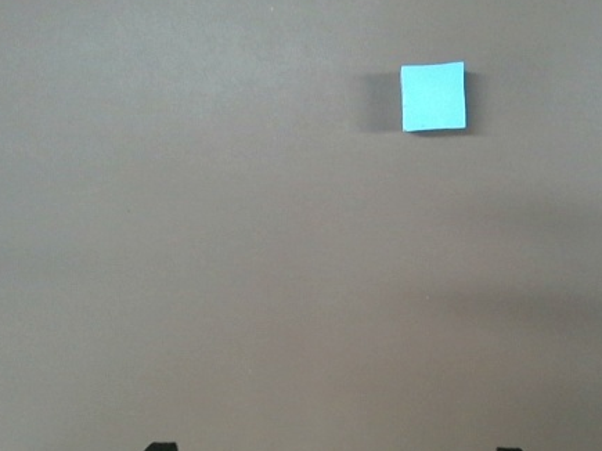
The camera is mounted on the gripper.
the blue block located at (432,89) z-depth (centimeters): 49.7
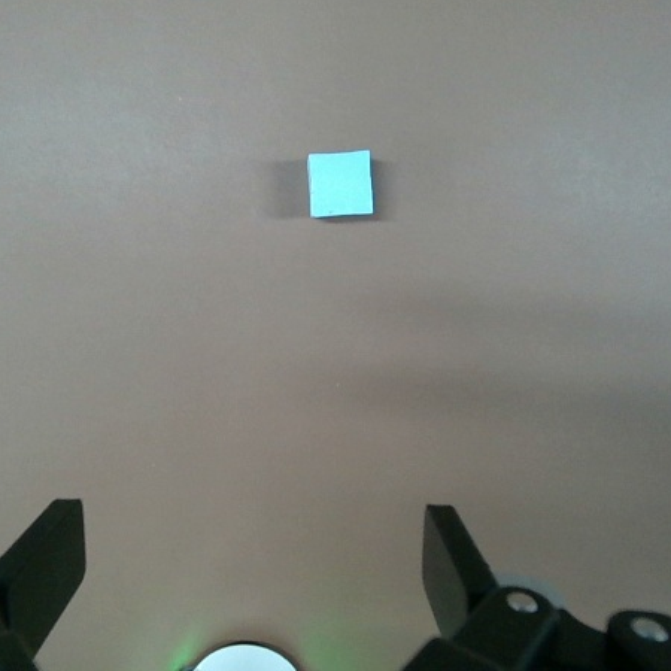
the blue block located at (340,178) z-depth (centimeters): 54.7
